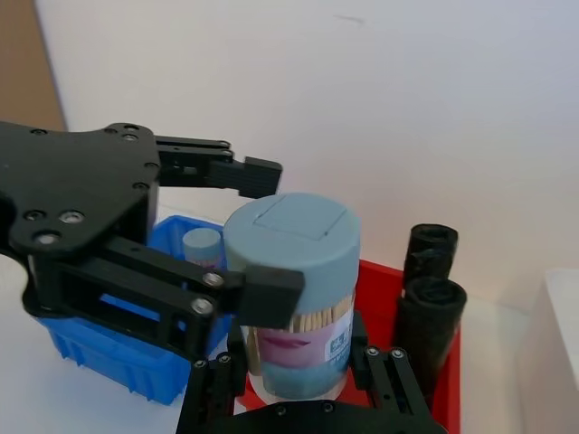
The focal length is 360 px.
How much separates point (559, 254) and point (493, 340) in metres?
0.14

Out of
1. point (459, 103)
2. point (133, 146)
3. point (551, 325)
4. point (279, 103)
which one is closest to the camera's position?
point (133, 146)

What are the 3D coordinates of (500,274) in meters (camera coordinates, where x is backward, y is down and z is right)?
(-0.494, 0.080, 0.297)

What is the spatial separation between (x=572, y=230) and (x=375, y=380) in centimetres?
44.2

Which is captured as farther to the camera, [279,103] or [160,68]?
[160,68]

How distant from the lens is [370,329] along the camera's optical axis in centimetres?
45.6

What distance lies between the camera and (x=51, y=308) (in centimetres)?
9.7

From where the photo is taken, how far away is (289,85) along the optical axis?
0.51 meters

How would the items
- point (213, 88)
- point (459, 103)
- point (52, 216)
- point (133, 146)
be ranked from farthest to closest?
point (213, 88) → point (459, 103) → point (133, 146) → point (52, 216)

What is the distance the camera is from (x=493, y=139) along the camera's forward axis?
42.9 centimetres

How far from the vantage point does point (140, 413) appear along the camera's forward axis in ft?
1.14

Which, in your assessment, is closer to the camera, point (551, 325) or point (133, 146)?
point (133, 146)

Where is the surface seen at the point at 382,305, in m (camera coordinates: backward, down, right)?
(-0.469, 0.116, 0.124)

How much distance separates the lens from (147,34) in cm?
57.8

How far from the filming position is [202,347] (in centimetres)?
10.4

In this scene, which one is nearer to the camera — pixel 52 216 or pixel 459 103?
pixel 52 216

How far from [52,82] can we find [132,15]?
10.37 inches

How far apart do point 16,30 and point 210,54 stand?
0.38m

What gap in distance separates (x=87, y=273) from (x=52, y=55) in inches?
31.35

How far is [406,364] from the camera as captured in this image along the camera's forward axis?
0.13m

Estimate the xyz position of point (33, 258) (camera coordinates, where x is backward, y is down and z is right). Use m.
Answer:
(-0.086, 0.010, -0.062)

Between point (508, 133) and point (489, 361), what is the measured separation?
0.896ft

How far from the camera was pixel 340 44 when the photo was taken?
0.46m
